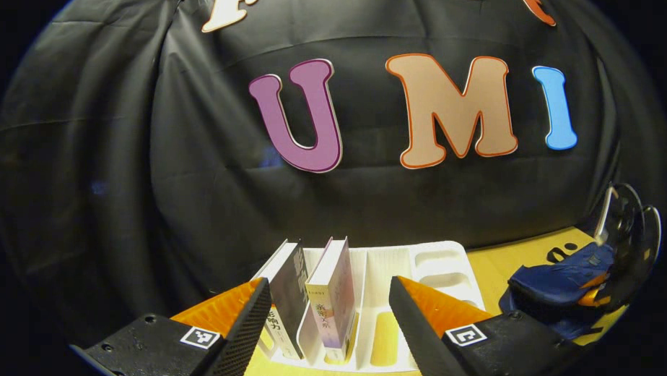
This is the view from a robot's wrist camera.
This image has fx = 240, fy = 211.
What distance is pixel (437, 335) from the camera at (mm)? Digits only.
=> 70
How far apart are pixel (200, 327) and the dark book @ (289, 293) in real space, point to point (mm)? Digits only.
=> 294
Tell me the distance from the viewpoint to the light book @ (333, 289). Give it in mm. Digits only.
=> 273
Let me know the depth of the dark book @ (289, 293). Give it in mm. Digits only.
=> 337
which is deeper pixel (200, 327) or the white bookshelf @ (437, 264)
=> white bookshelf @ (437, 264)
please estimate depth for pixel (172, 238)
Give it in mm. Digits only.
=> 628
From where this photo was taken, how far away is pixel (367, 95) (mm)? Digits only.
=> 541
